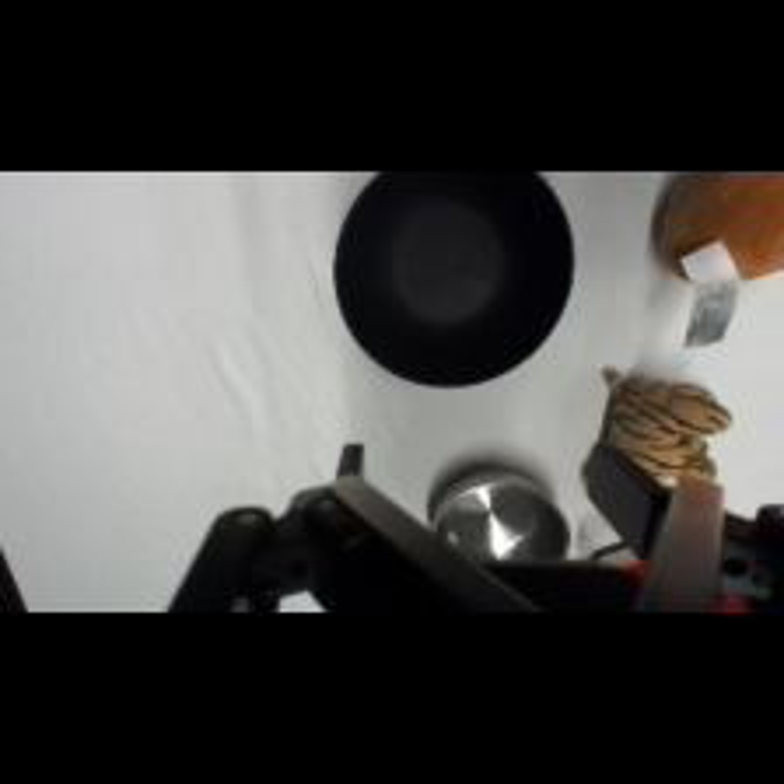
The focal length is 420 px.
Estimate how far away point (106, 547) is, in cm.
49.9
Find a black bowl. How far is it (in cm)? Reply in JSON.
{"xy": [446, 278], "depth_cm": 36.9}
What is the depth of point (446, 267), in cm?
36.6
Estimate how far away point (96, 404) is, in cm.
43.5
